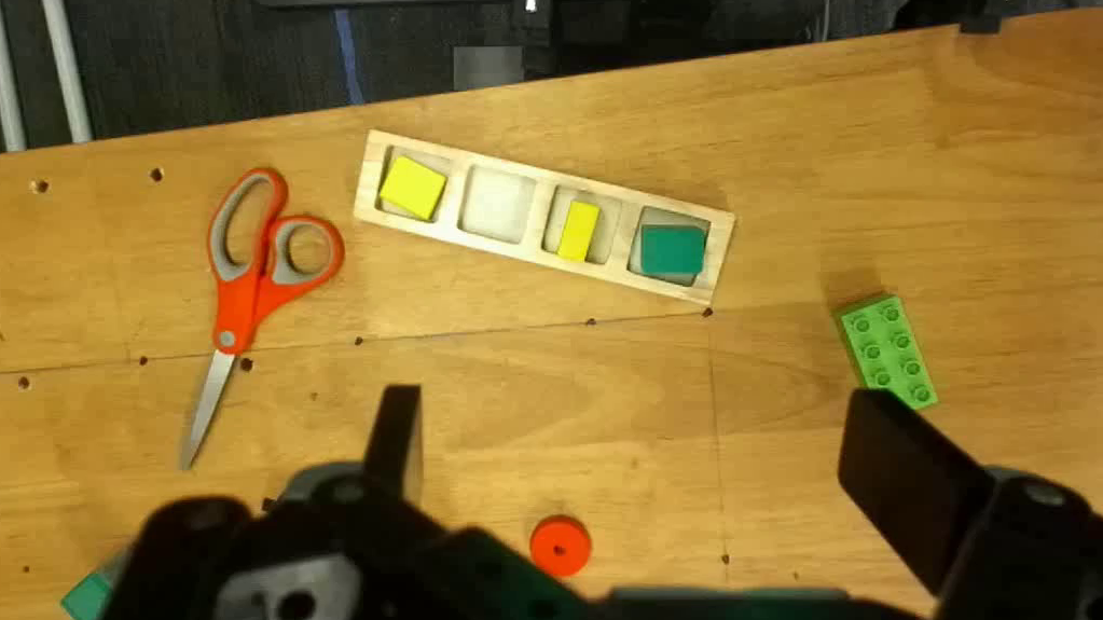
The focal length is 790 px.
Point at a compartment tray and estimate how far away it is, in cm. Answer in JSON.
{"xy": [536, 235], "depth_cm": 46.4}
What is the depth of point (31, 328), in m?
0.529
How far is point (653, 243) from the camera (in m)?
0.446
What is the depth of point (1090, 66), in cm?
41.2
